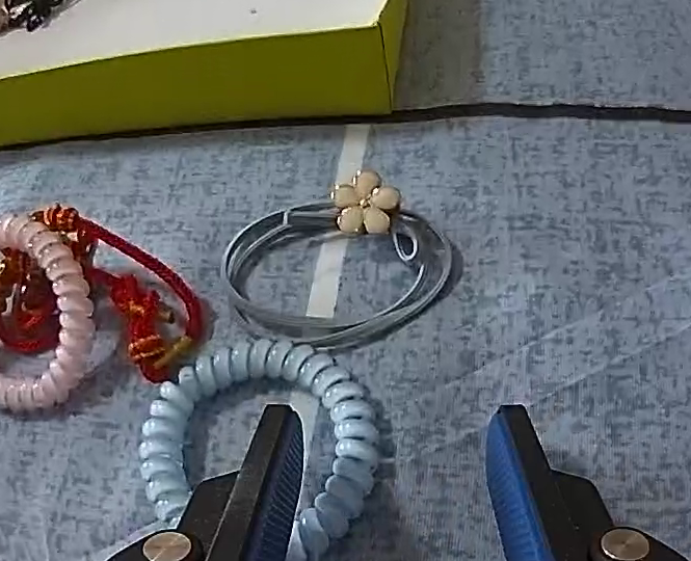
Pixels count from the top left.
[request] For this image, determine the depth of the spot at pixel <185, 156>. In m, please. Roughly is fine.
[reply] 0.20 meters.
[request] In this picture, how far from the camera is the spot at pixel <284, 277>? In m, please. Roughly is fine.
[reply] 0.17 meters.
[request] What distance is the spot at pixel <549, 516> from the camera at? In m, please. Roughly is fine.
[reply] 0.08 meters.
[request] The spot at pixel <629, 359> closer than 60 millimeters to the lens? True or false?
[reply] False.
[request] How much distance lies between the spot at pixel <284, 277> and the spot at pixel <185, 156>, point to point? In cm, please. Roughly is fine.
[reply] 6 centimeters.
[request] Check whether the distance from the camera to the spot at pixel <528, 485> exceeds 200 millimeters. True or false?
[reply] False.
